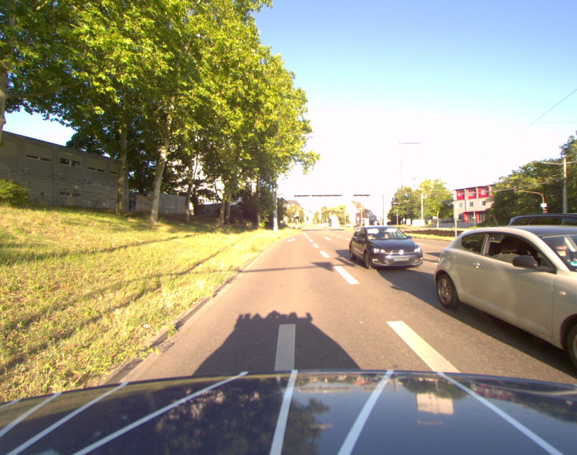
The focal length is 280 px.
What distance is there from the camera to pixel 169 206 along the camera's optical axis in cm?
3876

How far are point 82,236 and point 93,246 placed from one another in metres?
1.63

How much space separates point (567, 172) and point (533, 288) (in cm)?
6435

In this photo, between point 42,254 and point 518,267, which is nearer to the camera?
point 518,267

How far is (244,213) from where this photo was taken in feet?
195

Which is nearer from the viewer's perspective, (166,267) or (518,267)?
(518,267)

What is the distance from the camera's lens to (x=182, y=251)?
1356cm

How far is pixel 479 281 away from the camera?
12.9 feet

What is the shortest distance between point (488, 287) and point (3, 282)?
8387 millimetres

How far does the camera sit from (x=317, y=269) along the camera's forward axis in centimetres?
1041

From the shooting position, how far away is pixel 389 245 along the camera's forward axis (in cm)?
920

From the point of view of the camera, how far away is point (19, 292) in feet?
18.0

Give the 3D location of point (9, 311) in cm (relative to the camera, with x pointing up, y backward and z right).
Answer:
(-137, -468, -451)

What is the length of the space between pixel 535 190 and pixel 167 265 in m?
60.9

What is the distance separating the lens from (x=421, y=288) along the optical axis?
22.9 ft

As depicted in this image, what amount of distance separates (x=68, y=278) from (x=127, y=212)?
26206 millimetres

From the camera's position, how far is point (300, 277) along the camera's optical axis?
888 cm

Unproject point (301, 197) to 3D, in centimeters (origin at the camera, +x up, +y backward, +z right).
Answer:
(439, -4209, 203)

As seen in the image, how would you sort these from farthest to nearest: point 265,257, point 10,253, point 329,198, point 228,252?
point 329,198 > point 228,252 > point 265,257 > point 10,253

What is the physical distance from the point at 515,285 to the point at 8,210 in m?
15.8

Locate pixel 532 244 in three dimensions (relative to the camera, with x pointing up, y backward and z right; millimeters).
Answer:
(-211, -3436, 3038)

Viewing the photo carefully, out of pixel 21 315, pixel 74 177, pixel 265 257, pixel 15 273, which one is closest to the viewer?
pixel 21 315

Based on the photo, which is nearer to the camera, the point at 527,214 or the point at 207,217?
the point at 207,217
